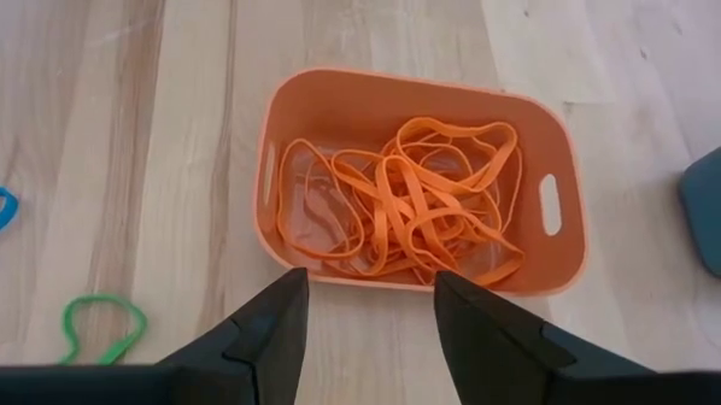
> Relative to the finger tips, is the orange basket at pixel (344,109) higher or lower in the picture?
higher
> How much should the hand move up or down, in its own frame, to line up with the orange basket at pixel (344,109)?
up: 3.7 centimetres
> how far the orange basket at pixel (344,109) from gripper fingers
13.1 centimetres
